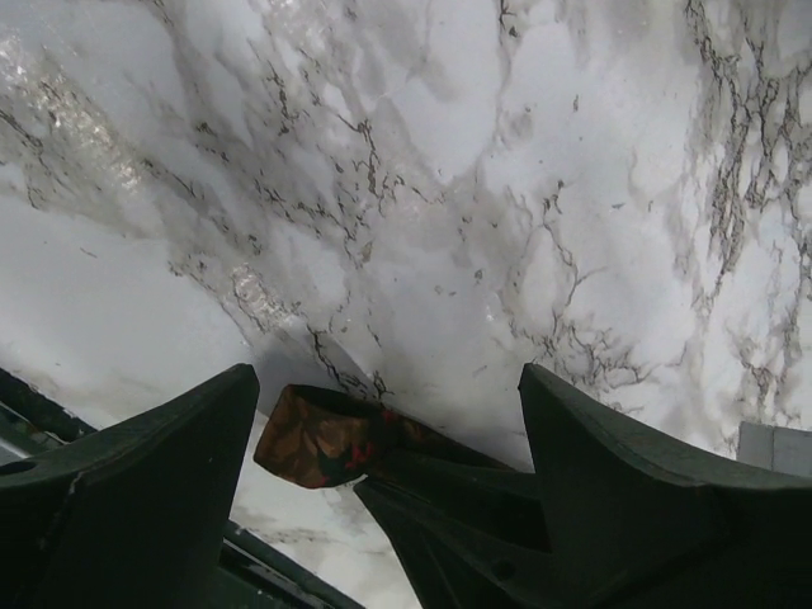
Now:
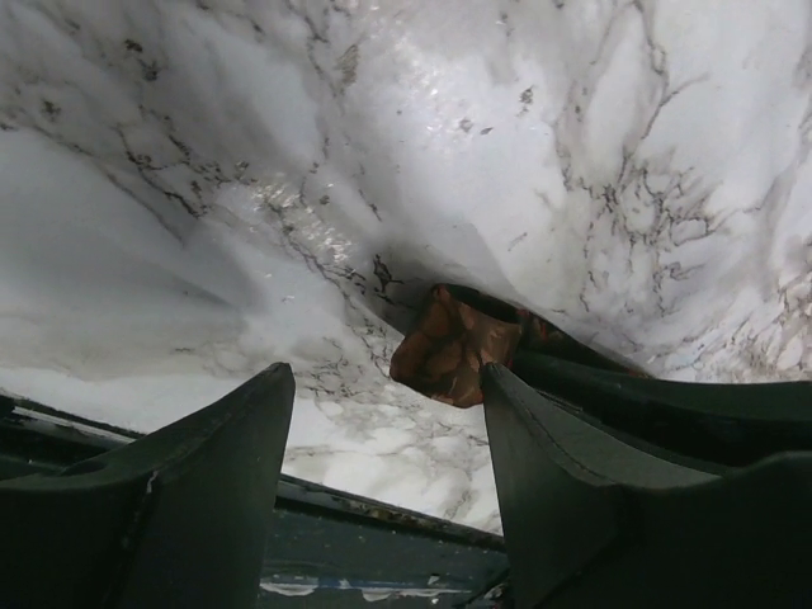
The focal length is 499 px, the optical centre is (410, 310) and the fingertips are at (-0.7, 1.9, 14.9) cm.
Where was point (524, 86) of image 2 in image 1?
[476, 269]
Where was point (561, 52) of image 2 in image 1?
[499, 250]
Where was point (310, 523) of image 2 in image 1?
out of view
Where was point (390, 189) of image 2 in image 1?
[387, 326]
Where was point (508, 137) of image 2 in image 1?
[467, 299]
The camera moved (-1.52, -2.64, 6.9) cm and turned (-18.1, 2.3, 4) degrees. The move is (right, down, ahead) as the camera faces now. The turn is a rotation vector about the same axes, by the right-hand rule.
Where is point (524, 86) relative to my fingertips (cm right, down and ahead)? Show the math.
Match in image 1: (476, 269)
Lens distortion: small
Corrected for the turn = (476, 269) rotated by (18.1, -2.3, -4) degrees = (451, 97)
Shift in x = 451 - 524 = -73 px
Pixels from centre = 451 - 410 = 41 px
Depth = (focal length * move right - pixels from centre * move ahead) / shift = (499 * (-1.52) - 41 * 6.9) / (-73) = (-758.48 - 282.9) / (-73) = -1041.38 / (-73) = 14.3 cm
Right of the camera = (x - centre x) * depth / focal length = (524 - 410) * 14.3 / 499 = 3.3 cm
Down from the camera = (y - centre y) * depth / focal length = (86 - 310) * 14.3 / 499 = -6.4 cm
Offset = (right, down, depth) - fingertips = (3.3, -6.4, 14.3) - (-0.7, 1.9, 14.9) = (4.0, -8.3, -0.6) cm
Between the fingers? no
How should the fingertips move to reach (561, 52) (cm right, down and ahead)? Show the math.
Match in image 1: (499, 250)
Lens distortion: small
Corrected for the turn = (499, 250) rotated by (18.1, -2.3, -4) degrees = (475, 73)
Shift in x = 475 - 561 = -86 px
Pixels from centre = 475 - 410 = 65 px
Depth = (focal length * move right - pixels from centre * move ahead) / shift = (499 * (-1.52) - 65 * 6.9) / (-86) = (-758.48 - 448.5) / (-86) = -1206.98 / (-86) = 14.0 cm
Right of the camera = (x - centre x) * depth / focal length = (561 - 410) * 14.0 / 499 = 4.2 cm
Down from the camera = (y - centre y) * depth / focal length = (52 - 310) * 14.0 / 499 = -7.2 cm
Offset = (right, down, depth) - fingertips = (4.2, -7.2, 14.0) - (-0.7, 1.9, 14.9) = (4.9, -9.1, -0.9) cm
Between the fingers? no
